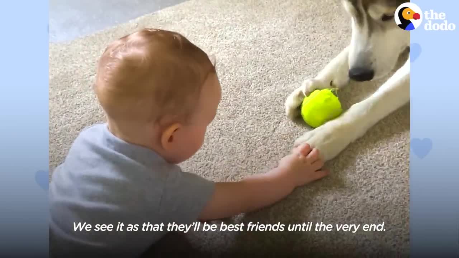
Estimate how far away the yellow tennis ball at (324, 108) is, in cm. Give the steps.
Opposite edges: (301, 115), (338, 97)
True size ≈ 8.9 cm
Size in the image = √((338 − 301)² + (115 − 97)²) = 41 px
Focal length ≈ 410 px
Distance = focal length × true size / size in the image = 410 × 8.9 / 41 = 89.0 cm
